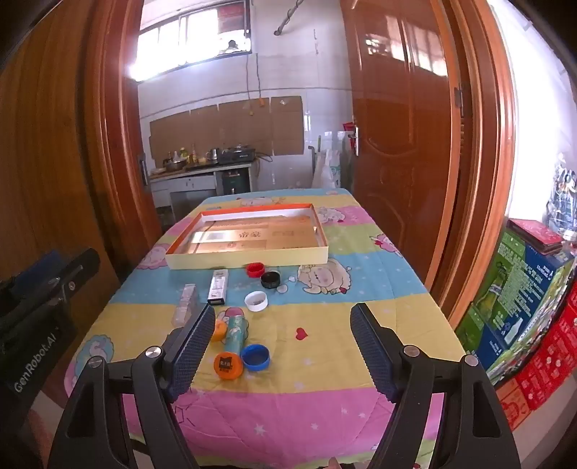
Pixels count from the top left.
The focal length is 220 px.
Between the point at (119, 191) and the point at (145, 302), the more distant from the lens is the point at (119, 191).
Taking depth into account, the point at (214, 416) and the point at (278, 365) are 8.9 cm apart.
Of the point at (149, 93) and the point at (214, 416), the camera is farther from the point at (149, 93).
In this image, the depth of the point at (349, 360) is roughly 21.2 cm.
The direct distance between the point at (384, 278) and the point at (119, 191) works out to 54.3 cm.
